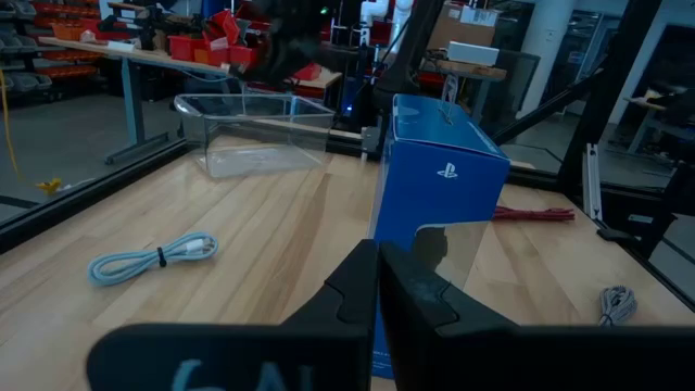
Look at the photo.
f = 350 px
Operator: Give the distance from the end effector fingertips to the blue box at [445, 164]. Report lengths in centimetres.
Robot: 10.2 centimetres
